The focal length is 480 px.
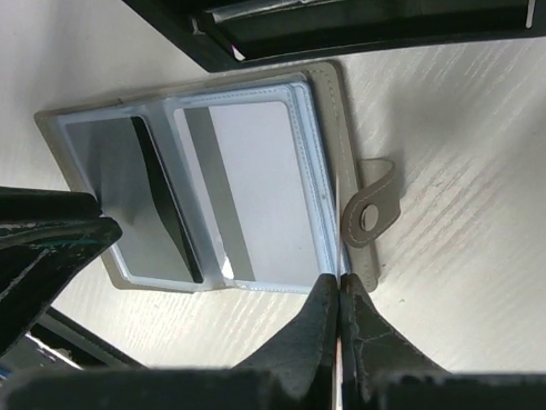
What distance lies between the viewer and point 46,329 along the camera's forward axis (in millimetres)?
350

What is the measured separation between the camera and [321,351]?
8.5cm

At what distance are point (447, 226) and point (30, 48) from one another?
8.10 inches

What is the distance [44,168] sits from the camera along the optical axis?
0.274 m

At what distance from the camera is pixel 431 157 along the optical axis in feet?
0.605

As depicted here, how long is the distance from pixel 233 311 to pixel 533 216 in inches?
6.41

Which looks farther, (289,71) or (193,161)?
(193,161)

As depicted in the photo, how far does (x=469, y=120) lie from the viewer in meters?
0.172

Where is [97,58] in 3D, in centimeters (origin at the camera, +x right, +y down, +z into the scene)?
(-7.6, -6.5, 22.9)

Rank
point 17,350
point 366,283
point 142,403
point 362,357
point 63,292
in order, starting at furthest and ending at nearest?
point 17,350
point 63,292
point 366,283
point 362,357
point 142,403

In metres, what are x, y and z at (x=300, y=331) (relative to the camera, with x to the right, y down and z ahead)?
(0.006, 0.026, 0.096)

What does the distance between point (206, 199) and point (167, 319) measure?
10.3 centimetres

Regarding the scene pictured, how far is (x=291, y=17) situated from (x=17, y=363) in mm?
353

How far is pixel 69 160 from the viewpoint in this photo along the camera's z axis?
0.823 feet

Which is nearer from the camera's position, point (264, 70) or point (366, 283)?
point (264, 70)

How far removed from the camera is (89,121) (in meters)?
0.226

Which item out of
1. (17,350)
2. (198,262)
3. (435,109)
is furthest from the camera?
(17,350)

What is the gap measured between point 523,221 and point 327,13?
0.111m

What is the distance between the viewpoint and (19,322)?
0.224 metres

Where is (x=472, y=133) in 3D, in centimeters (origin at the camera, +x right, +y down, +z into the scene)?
(7.5, -2.7, 17.4)

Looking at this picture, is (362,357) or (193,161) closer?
(362,357)

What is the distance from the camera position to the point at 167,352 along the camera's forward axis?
0.309 meters

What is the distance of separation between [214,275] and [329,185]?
0.082 metres
